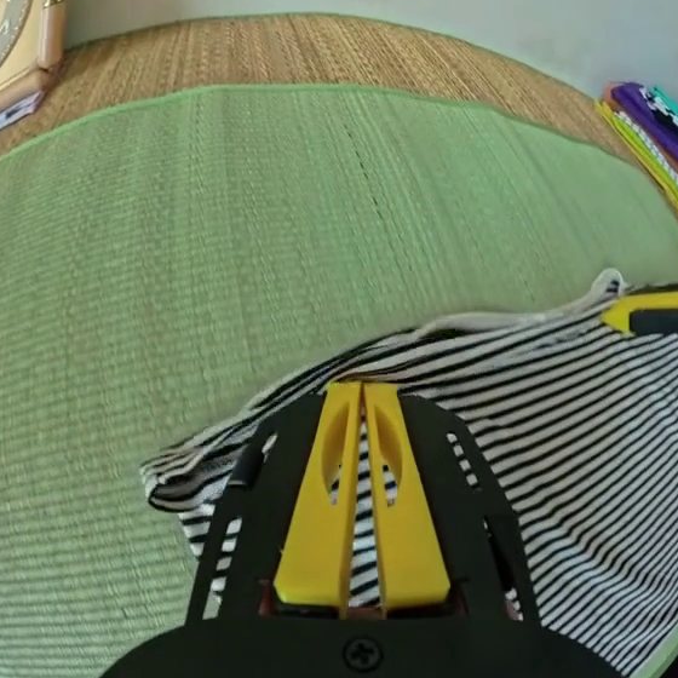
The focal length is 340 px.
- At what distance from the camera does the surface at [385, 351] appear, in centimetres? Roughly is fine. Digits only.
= 21
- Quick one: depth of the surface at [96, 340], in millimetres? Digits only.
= 183
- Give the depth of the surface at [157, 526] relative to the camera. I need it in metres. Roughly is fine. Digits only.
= 0.15
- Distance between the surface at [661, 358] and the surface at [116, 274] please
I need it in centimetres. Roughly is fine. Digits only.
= 51
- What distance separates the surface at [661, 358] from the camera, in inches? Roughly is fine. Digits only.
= 11
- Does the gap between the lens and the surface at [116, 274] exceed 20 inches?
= No
